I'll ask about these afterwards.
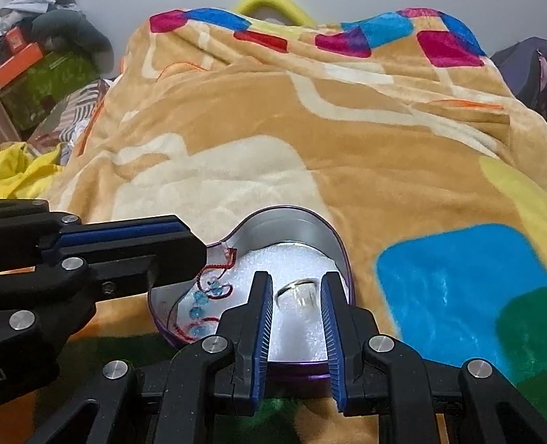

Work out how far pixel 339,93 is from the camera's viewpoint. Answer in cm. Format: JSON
{"result_cm": 29.2}

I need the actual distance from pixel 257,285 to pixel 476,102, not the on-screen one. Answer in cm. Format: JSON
{"result_cm": 39.1}

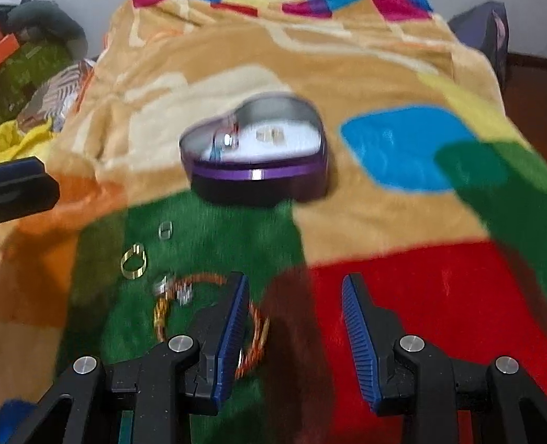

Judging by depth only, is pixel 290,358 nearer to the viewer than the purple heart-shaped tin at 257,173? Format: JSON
{"result": true}

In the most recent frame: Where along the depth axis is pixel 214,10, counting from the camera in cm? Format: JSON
{"result_cm": 55.0}

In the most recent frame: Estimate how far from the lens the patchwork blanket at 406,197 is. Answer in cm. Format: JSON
{"result_cm": 18.1}

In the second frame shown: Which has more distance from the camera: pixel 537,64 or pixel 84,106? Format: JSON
{"result": "pixel 537,64"}

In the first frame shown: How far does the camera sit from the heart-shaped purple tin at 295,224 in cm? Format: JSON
{"result_cm": 17.9}

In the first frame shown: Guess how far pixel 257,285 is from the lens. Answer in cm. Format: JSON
{"result_cm": 11.2}

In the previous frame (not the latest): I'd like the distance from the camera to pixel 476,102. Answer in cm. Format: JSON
{"result_cm": 33.8}

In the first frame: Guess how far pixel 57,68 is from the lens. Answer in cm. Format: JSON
{"result_cm": 122.9}

